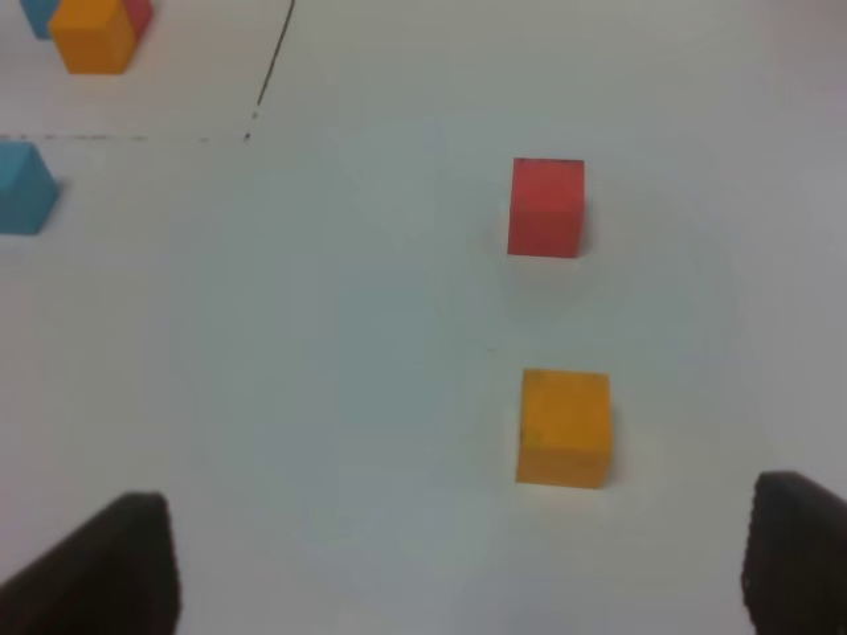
(1) A curtain drawn across the picture starting from the right side would cover which first, the red block located at (548, 185) or the blue block located at (28, 185)?
Solution: The red block
(2) From this camera angle, which side of the blue block located at (28, 185) should you search to find the red block located at (548, 185): left or right?
Solution: Right
